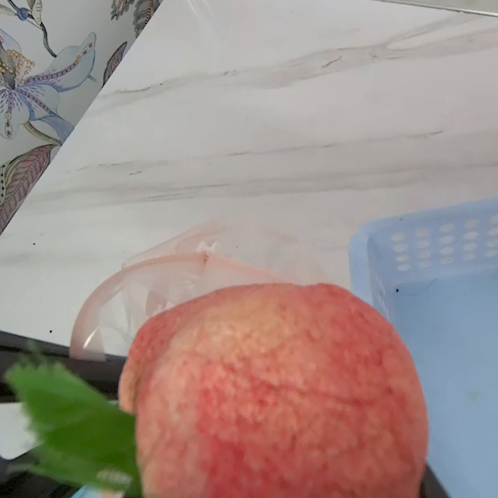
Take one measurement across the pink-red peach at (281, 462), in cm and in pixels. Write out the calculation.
Physical span ≈ 4.8 cm
Edge pixels: (145, 496), (428, 427)
Span in pixels = sqrt((428 - 145)^2 + (496 - 427)^2) = 291 px
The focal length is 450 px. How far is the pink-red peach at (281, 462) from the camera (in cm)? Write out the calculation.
Depth = focal length * physical span / span in pixels = 450 * 4.8 / 291 = 7.4 cm
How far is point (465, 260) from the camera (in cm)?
30.3
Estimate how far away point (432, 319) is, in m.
0.319
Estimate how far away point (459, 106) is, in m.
0.385
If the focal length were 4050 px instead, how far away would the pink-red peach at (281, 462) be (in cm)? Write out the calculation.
Depth = focal length * physical span / span in pixels = 4050 * 4.8 / 291 = 66.8 cm
